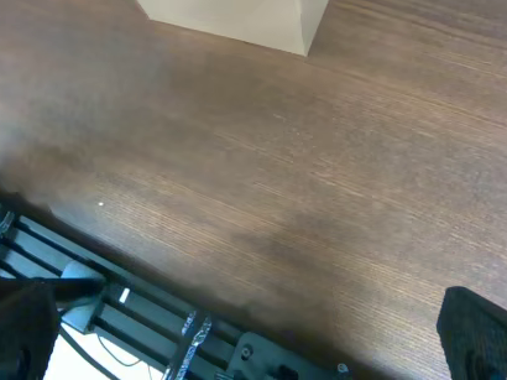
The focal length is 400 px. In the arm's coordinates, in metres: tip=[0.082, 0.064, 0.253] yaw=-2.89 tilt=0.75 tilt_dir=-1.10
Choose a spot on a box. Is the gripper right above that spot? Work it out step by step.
Box: at (260, 14)
Where the gripper would land: (311, 285)
Offset right in the picture ≈ -0.035 m
Offset up in the picture ≈ 0.241 m
Picture right, in the arm's axes = (cos(yaw), sin(yaw)) = (cos(-2.89), sin(-2.89)) = (-0.969, -0.249)
Picture up, in the arm's axes = (-sin(yaw), cos(yaw)) = (0.249, -0.969)
Move = offset right × picture right + offset up × picture up = -0.035 × (-0.969, -0.249) + 0.241 × (0.249, -0.969) = (0.094, -0.225) m
New position = tip + move = (0.082, 0.064) + (0.094, -0.225) = (0.176, -0.161) m
Distance to move = √(0.094² + (-0.225)²) = 0.244 m
Lined up (within 0.02 m)? 0.244 ≥ 0.02, so no
